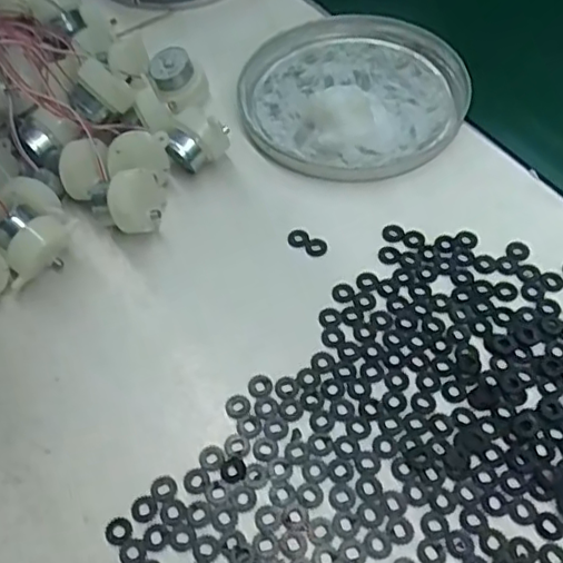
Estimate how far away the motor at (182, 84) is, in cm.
39.6
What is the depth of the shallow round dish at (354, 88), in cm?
39.5
